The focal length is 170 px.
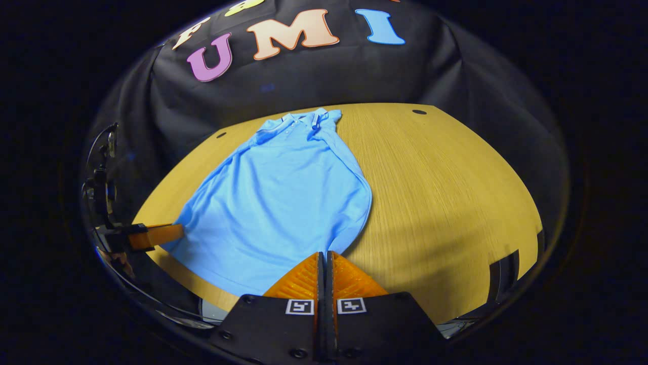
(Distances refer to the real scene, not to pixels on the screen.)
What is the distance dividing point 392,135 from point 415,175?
0.165 meters

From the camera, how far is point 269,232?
21.0 centimetres

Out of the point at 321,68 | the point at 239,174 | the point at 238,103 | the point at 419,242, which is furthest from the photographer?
the point at 238,103

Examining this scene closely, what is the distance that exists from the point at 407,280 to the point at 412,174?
19.1cm

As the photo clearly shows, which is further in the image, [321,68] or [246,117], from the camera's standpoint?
[246,117]

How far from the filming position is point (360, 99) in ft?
1.977

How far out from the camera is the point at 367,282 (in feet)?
0.305

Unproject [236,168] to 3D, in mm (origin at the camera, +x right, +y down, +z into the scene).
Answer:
(-206, -49, 336)

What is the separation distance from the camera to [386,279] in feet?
0.459

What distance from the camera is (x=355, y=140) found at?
0.357 m

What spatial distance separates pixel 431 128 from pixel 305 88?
0.526m

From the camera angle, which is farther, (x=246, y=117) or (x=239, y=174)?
(x=246, y=117)

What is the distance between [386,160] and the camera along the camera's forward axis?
28.6 centimetres

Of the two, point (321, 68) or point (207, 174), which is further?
point (321, 68)

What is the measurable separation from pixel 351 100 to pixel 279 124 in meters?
0.365

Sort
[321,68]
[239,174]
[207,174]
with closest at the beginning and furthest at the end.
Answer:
[239,174]
[207,174]
[321,68]

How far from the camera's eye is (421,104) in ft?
1.923

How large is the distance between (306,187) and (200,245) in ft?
0.734

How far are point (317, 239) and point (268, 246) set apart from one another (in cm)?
6.8

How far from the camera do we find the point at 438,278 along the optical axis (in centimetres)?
12.1

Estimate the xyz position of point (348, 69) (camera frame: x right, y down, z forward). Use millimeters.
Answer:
(97, -547, 491)

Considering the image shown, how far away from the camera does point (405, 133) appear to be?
0.356m

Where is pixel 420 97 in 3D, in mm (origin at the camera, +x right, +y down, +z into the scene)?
(459, -483, 557)
